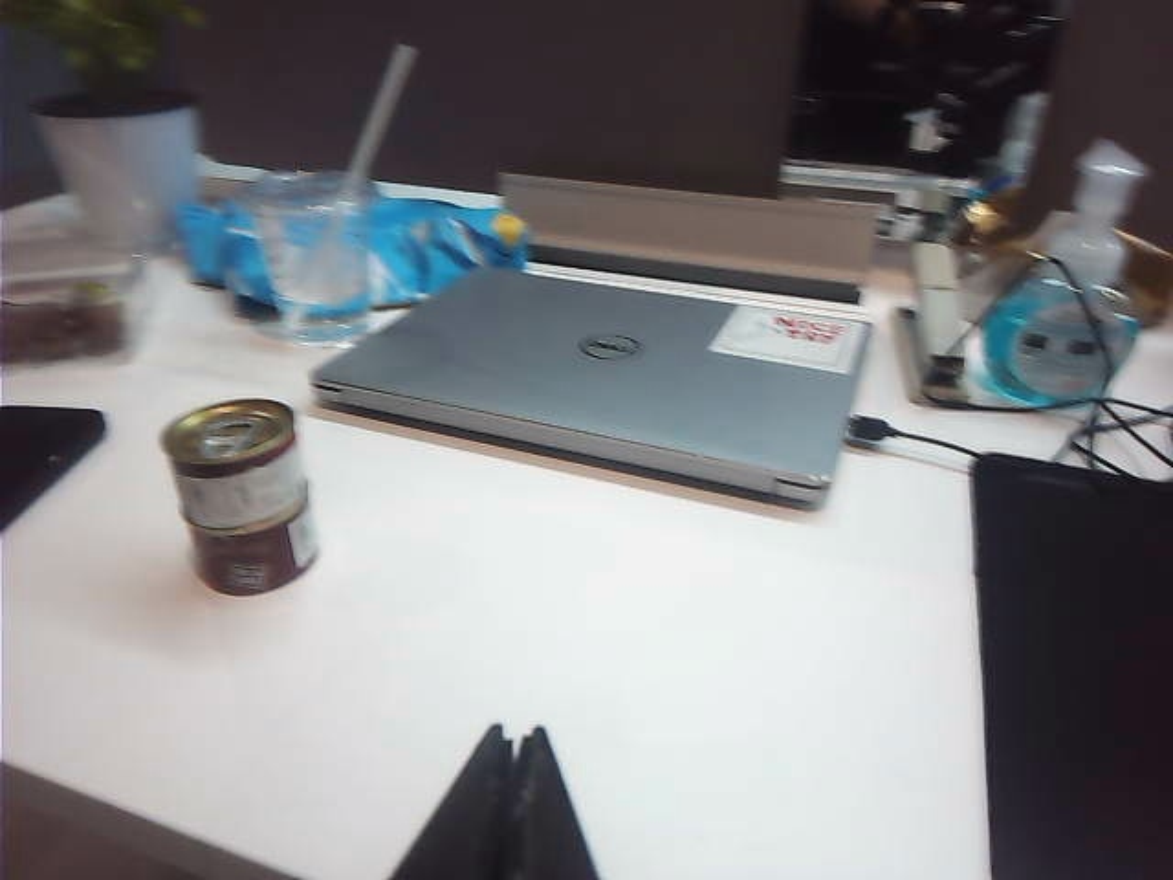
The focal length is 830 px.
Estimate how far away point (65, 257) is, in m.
0.767
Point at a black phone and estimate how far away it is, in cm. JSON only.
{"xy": [46, 440], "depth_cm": 46.7}
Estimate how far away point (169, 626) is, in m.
0.360
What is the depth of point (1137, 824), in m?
0.281
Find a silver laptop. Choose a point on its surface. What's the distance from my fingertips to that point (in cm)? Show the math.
Where the fingertips would meet: at (519, 761), depth ≈ 9.6 cm
Silver laptop: at (682, 385), depth ≈ 51.4 cm
Forward = object depth - fingertip depth = 51.4 - 9.6 = 41.8 cm
Right of the fingertips ≈ 6.2 cm
Down from the fingertips ≈ -6.9 cm
Straight-line distance = sqrt(forward^2 + right^2 + down^2) = sqrt(41.8^2 + 6.2^2 + (-6.9)^2) = 42.8 cm
